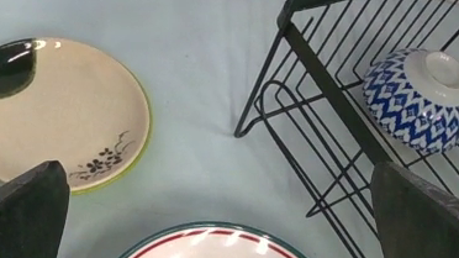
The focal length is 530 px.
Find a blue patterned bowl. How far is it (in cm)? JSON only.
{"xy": [417, 95], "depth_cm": 49.4}
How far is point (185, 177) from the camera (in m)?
0.45
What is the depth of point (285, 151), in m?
0.48
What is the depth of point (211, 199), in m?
0.44
